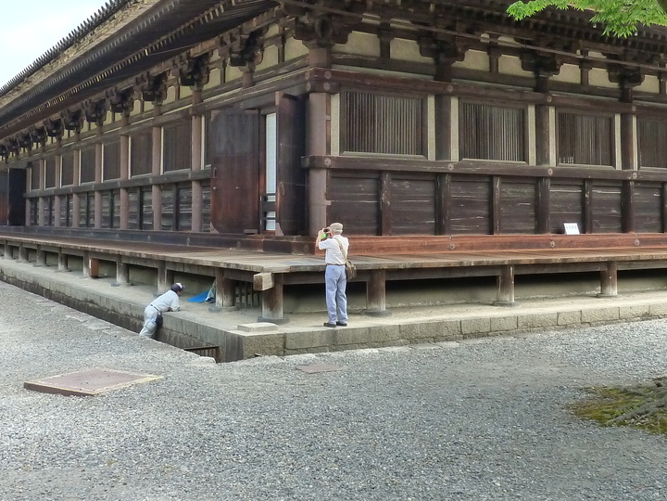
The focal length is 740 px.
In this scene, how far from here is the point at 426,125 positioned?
36.0ft

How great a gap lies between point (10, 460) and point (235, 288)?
522 cm

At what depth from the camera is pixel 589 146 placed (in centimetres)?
1266

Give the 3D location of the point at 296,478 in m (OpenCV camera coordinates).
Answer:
(-0.20, 1.21, 4.08)

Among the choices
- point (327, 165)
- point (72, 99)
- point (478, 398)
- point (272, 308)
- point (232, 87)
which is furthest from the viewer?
point (72, 99)

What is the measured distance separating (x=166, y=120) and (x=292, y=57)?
4763 mm

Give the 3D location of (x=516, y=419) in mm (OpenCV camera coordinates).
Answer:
(1257, 1152, 5228)

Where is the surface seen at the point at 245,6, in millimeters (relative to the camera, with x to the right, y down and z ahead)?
(-1259, -3470, 10243)

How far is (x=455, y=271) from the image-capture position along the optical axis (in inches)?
363

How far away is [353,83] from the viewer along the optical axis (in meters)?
10.2

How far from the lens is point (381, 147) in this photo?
1061 centimetres

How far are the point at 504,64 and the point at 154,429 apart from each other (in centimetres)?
889

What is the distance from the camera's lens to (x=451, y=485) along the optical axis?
3.96 metres

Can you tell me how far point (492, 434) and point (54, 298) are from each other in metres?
10.8

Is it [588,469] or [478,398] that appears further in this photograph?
[478,398]

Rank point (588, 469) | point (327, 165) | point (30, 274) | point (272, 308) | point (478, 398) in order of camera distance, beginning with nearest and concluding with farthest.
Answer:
point (588, 469)
point (478, 398)
point (272, 308)
point (327, 165)
point (30, 274)

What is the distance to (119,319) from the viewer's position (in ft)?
35.8

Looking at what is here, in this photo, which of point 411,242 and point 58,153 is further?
point 58,153

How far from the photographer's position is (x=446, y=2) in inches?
385

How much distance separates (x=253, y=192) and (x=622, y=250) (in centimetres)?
551

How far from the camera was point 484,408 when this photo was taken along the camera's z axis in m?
5.53

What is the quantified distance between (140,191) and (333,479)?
12857 millimetres

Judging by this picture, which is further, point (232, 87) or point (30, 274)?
point (30, 274)
